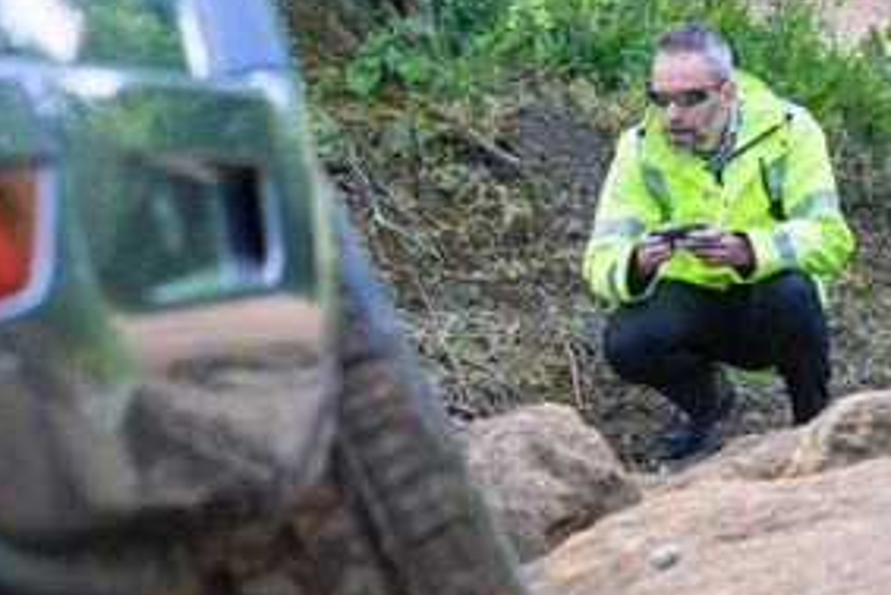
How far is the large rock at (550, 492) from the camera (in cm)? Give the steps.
Opposite edges: (478, 420), (553, 548)
Actual size: about 27.7 cm
Size in the image = sqrt((553 - 478)^2 + (548 - 420)^2) = 148 px
Focal length: about 2300 px
Depth = focal length * actual size / size in the image = 2300 * 27.7 / 148 = 430.5 cm
